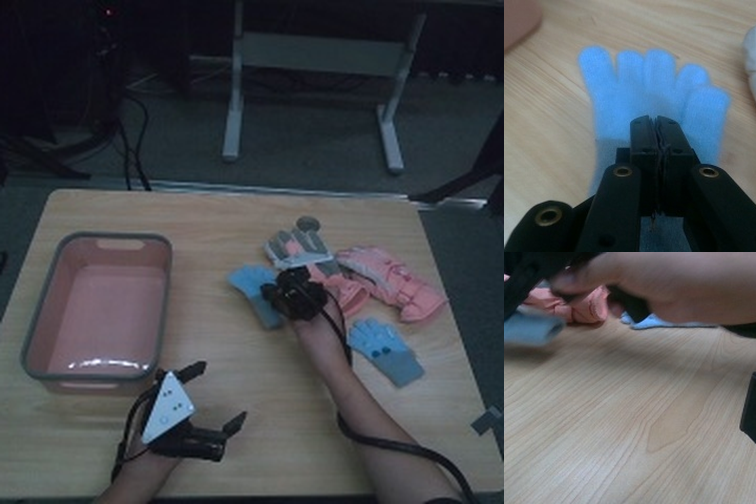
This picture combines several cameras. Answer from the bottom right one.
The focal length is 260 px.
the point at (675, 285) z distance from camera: 0.193 m
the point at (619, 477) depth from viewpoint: 0.151 m
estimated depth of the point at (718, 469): 0.165 m
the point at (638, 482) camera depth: 0.150 m
